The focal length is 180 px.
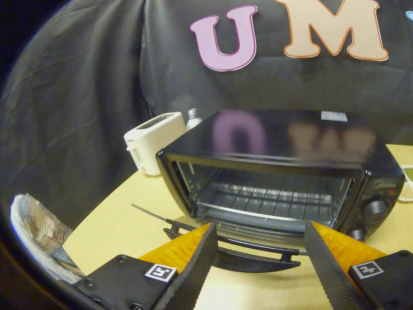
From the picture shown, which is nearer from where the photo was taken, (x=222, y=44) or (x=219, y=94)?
(x=222, y=44)

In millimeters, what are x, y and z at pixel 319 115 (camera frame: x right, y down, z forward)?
(205, -87, 283)

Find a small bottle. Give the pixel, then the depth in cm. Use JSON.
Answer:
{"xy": [192, 118], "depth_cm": 53.3}

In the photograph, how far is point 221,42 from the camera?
1.934ft

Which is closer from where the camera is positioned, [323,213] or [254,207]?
[323,213]

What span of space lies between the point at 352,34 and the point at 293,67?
0.259 m

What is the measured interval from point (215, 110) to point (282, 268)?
29.26 inches

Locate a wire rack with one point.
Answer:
(271,197)

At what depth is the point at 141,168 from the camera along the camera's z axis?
0.588 metres

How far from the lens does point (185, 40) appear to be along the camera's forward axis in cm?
65.4

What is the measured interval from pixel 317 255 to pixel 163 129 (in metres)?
0.580

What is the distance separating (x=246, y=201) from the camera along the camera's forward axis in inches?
14.08

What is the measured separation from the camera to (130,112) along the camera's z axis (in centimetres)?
84.0

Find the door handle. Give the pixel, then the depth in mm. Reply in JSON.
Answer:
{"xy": [251, 261], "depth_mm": 140}

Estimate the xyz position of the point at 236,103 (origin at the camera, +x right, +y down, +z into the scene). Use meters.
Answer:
(0.113, -0.242, 0.712)

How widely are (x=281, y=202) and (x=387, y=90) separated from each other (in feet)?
1.813

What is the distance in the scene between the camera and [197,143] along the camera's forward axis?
277mm

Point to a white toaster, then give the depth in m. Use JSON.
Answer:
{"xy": [151, 141], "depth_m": 0.563}

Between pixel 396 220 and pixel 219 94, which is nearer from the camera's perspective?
pixel 396 220

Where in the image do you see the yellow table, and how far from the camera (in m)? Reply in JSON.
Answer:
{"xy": [126, 225], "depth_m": 0.434}

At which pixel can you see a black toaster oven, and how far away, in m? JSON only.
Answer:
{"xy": [282, 170], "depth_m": 0.181}

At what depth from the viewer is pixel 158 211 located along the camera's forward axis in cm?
44.7

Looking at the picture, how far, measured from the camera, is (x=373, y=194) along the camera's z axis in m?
0.129
